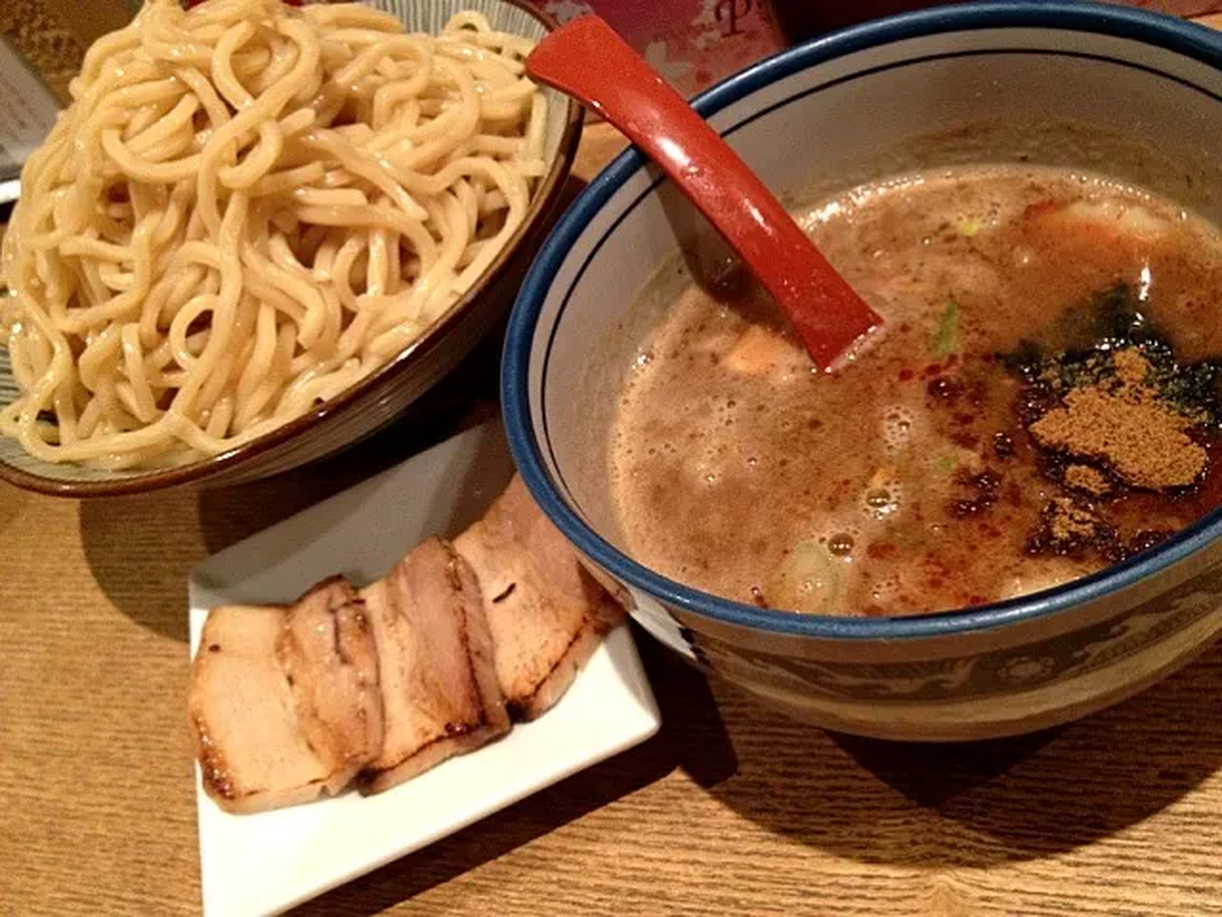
The camera is separated from the ground spice powder at [1125, 428] by 33.4 cm.
The point at [102, 690] is farther from the camera than the plastic ladle in bowl at [707, 180] by 7.1 cm.
The depth of the grilled pork slice at [432, 663] is 37.8 cm.
From the ground spice powder at [1125, 428] to the grilled pork slice at [432, 663] it is 15.3 cm.
The z-distance from the camera to the point at [743, 751] is 36.5 cm.
A string stretched from the point at [102, 690] to the plastic ladle in bowl at [707, 180] would measure 19.7 cm.
